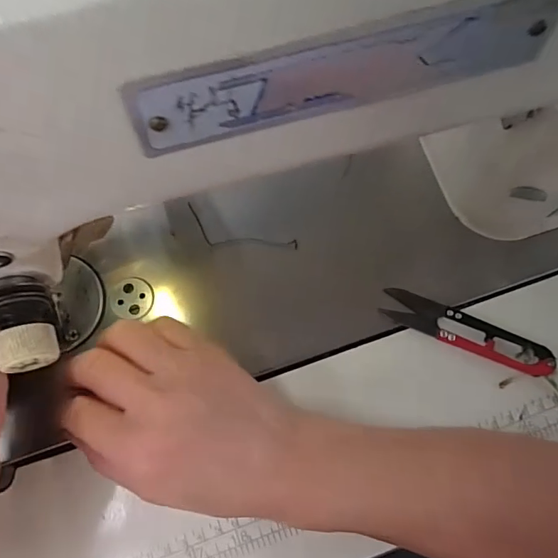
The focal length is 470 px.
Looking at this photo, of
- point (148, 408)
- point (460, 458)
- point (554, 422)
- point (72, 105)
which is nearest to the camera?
point (72, 105)

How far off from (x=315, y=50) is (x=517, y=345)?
9.57 inches

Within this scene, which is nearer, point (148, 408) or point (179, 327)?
point (148, 408)

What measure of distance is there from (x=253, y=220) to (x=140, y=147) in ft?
0.627

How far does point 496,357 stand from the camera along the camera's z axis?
283mm

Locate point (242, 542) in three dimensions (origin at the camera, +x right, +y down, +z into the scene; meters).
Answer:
(-0.020, 0.149, 0.254)

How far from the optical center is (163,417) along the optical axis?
0.215m

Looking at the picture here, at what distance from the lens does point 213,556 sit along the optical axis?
25.2cm

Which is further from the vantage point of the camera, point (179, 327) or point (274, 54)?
point (179, 327)

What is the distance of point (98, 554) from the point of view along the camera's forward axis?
0.253 meters

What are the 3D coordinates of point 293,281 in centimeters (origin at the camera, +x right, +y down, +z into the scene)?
(0.9, 0.3, 30.5)

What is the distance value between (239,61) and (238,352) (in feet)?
0.664

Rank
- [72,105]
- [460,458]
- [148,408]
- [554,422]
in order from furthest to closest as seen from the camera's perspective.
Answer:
[554,422], [460,458], [148,408], [72,105]

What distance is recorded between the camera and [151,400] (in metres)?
0.218

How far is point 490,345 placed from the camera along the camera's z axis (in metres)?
0.284

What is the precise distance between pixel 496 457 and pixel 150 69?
0.245 metres

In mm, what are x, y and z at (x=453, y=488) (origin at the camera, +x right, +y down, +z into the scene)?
(93, 112, 242)

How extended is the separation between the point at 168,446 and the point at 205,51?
0.171 metres

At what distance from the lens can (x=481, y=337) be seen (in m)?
0.288

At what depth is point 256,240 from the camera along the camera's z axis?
0.306 metres

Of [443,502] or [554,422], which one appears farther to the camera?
[554,422]

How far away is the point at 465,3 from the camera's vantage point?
4.38 inches

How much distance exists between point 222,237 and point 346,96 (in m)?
0.194
